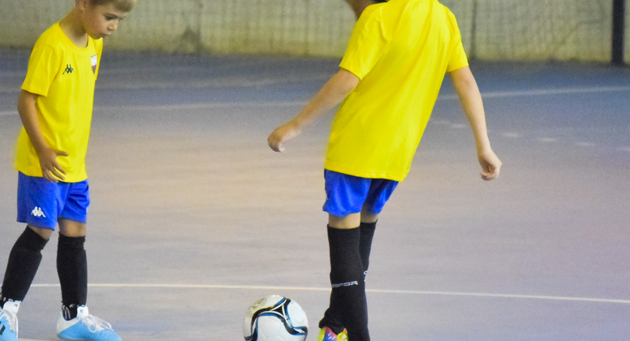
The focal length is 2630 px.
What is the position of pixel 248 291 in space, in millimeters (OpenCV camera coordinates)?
(-237, 426, 9307)

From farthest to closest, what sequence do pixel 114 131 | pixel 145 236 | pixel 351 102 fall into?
pixel 114 131, pixel 145 236, pixel 351 102

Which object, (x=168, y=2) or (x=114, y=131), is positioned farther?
(x=168, y=2)

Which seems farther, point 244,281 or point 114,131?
point 114,131

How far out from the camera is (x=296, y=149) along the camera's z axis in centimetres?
1614

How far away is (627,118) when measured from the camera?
746 inches

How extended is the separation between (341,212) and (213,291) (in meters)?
1.87

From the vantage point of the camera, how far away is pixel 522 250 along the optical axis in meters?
10.7

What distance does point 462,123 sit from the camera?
18752 millimetres

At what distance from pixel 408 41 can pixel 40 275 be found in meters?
2.77

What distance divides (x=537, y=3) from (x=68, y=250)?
64.9 feet

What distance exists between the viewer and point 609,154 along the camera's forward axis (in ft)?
51.8

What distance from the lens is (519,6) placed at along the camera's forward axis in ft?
91.2

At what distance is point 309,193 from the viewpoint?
13220mm

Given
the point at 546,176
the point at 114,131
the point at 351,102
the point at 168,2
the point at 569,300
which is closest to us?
the point at 351,102

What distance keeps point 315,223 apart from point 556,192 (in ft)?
6.61

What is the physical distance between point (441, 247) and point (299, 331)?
3031 mm

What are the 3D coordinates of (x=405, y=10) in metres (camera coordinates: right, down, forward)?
(0.26, -0.45, 7.45)

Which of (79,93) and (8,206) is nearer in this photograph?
(79,93)

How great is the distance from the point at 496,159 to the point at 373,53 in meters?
0.64

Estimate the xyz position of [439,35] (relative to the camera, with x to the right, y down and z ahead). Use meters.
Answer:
(0.36, -0.39, 7.60)

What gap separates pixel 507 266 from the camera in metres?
10.1

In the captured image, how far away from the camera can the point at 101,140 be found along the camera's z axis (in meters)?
16.8
